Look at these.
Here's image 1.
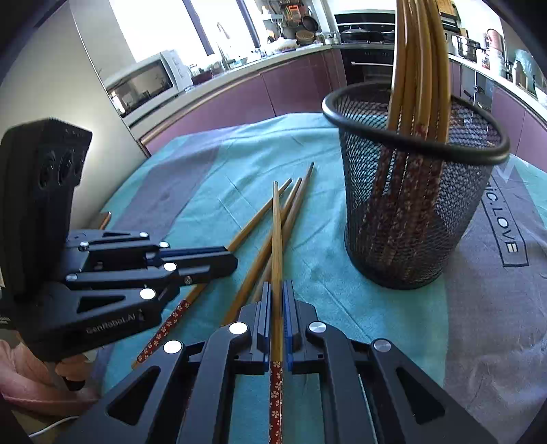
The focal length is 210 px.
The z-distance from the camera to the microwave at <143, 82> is 55.2 cm.
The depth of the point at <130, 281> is 8.6 cm.
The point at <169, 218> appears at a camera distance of 22.4 cm.
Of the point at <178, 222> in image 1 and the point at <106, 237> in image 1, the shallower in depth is the point at <106, 237> in image 1.
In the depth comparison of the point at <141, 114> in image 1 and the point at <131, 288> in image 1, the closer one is the point at <131, 288> in image 1.
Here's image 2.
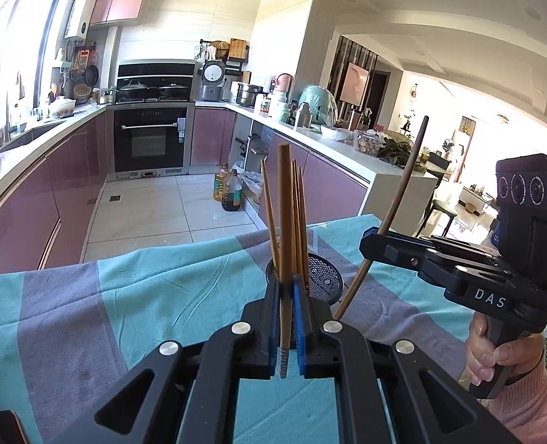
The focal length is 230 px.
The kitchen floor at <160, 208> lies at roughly 175.2 cm from the camera.
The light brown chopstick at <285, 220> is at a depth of 11.7 cm.
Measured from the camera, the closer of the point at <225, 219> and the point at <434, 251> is the point at <434, 251>.
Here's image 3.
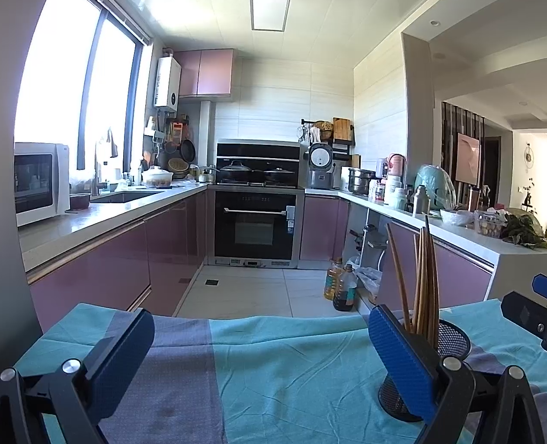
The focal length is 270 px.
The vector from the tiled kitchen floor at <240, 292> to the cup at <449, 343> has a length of 190.2 cm.
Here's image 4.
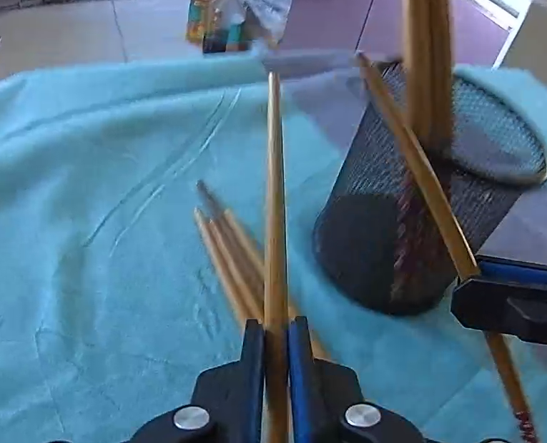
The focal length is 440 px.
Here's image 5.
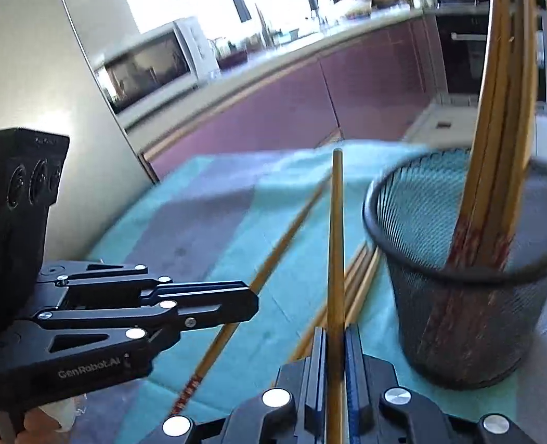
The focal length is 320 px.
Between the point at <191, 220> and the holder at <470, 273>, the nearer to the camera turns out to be the holder at <470, 273>.
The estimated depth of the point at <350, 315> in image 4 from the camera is 19.9 cm.
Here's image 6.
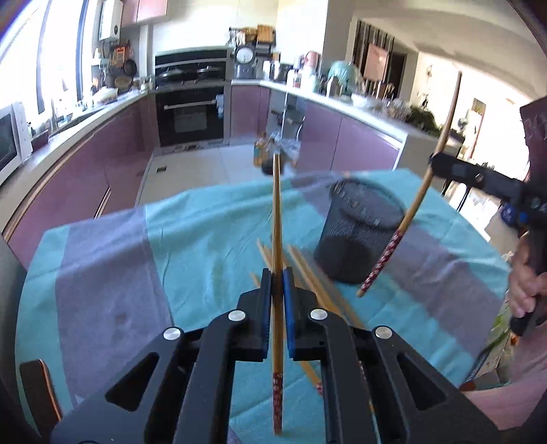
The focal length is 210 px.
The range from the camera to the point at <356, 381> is 4.3 cm.
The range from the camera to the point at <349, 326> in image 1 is 10.7 cm.
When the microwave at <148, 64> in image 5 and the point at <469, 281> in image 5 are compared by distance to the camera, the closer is the point at <469, 281> in image 5.
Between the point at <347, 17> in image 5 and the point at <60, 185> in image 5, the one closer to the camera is the point at <60, 185> in image 5.
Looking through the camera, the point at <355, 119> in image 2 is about 131.0 cm away.
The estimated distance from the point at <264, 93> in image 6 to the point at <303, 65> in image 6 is 60.5 cm.
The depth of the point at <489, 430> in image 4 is 17.0 cm.
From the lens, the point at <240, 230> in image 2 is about 173.1 cm away.
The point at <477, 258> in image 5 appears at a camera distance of 11.8 cm.
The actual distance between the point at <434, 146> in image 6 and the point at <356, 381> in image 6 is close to 101.5 cm.
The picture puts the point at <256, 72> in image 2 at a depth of 219.7 cm.
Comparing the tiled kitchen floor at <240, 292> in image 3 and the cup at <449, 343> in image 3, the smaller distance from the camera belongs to the cup.
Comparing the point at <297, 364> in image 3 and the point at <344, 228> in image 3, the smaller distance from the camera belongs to the point at <297, 364> in image 3.
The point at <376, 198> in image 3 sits 195.4 cm from the camera.
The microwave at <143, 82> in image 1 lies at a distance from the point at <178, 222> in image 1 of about 81.7 cm.
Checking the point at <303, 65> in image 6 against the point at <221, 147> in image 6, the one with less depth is the point at <303, 65> in image 6.
